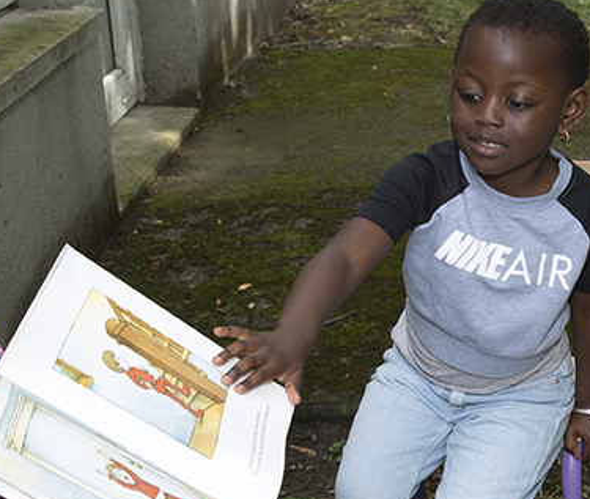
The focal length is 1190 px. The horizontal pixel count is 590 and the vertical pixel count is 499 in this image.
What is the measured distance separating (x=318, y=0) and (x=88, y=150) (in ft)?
16.6

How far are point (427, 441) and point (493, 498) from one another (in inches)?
7.3

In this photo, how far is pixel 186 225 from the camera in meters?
5.05

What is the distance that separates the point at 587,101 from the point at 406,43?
5580mm

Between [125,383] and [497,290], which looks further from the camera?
[497,290]

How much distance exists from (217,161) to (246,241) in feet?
3.51

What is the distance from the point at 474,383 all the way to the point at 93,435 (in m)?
1.03

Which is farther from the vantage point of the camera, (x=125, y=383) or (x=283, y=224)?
(x=283, y=224)

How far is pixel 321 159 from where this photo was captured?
5776 millimetres

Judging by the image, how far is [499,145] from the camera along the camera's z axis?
7.47 ft

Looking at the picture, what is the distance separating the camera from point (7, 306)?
387 centimetres

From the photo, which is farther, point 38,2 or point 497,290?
point 38,2

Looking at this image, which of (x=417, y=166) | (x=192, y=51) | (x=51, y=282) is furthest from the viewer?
(x=192, y=51)

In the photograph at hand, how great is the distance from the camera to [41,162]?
13.6 feet

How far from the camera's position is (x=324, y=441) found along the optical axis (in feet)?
11.4

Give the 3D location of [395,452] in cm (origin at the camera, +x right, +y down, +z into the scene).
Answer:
(20, 41, 238)

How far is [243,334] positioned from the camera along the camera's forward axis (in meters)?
2.06

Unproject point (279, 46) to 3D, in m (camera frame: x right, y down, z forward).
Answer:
(-0.11, -1.38, 8.03)

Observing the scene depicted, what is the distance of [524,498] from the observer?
236 centimetres

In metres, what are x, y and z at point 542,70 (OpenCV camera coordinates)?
(0.47, -0.34, 2.27)

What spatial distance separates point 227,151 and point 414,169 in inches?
141

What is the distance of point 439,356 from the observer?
2.47m

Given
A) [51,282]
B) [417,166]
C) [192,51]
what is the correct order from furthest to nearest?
[192,51], [417,166], [51,282]
